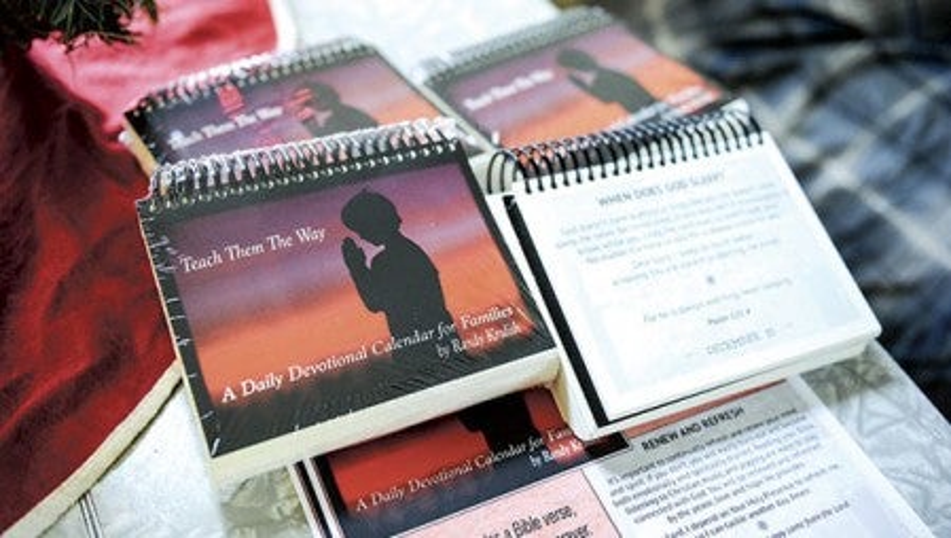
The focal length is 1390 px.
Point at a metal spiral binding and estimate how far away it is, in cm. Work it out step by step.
Position in the image: (295, 162)
Edge pixels: (149, 191), (456, 132)
Size in the image = sqrt((456 - 149)^2 + (191 - 132)^2) = 313 px
Real size: about 11.8 cm
Distance from the camera = focal length * real size / size in the image = 1390 * 11.8 / 313 = 52.4 cm
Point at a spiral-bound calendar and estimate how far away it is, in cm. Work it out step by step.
Position in the image: (337, 291)
Edge pixels: (159, 287), (532, 299)
Size in the image = sqrt((532 - 159)^2 + (299 - 287)^2) = 373 px
Real size: about 13.5 cm
Distance from the camera = focal length * real size / size in the image = 1390 * 13.5 / 373 = 50.3 cm
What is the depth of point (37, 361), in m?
0.529
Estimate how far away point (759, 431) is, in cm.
54.1
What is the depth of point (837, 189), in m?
0.621
